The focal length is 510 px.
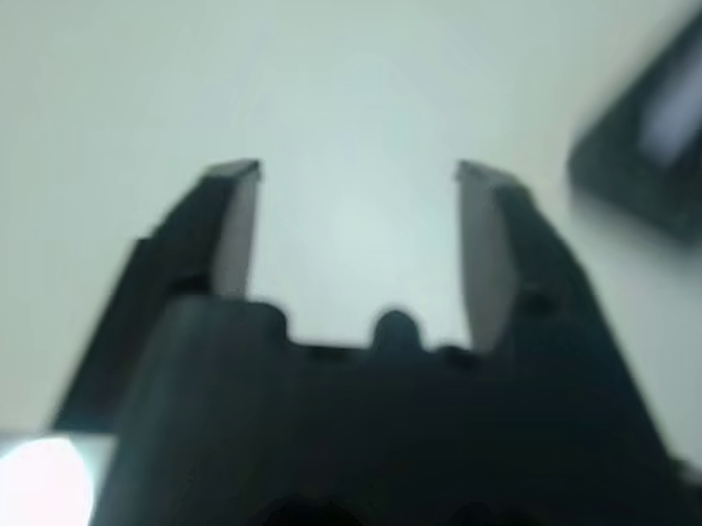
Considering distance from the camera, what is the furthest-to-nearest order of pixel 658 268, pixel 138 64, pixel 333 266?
1. pixel 138 64
2. pixel 333 266
3. pixel 658 268

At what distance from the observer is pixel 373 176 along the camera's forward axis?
0.235m

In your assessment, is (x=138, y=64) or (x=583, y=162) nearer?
(x=583, y=162)

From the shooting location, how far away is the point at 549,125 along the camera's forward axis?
224 millimetres

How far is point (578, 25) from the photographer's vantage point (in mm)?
243

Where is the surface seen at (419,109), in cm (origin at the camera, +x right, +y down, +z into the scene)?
(3.4, -7.6, 24.5)

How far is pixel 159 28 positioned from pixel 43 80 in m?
0.083

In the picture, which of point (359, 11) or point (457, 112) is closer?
point (457, 112)

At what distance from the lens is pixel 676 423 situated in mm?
163

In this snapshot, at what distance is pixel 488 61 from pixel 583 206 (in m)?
0.093

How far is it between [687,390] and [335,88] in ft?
0.665

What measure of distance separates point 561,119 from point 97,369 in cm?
21.6

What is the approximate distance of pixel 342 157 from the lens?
0.798ft

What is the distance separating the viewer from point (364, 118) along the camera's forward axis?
251mm

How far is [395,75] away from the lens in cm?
25.8

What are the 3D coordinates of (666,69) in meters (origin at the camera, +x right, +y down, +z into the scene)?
(0.124, -0.076, 0.191)

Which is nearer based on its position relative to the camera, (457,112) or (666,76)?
(666,76)

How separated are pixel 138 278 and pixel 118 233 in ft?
0.653

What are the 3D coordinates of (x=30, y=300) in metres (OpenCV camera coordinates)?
(-0.155, 0.018, 0.252)

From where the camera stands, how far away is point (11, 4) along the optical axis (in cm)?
37.9

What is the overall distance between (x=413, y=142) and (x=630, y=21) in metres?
0.123

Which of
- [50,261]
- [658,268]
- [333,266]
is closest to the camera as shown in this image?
[658,268]

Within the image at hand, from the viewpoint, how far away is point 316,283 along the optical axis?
0.716ft
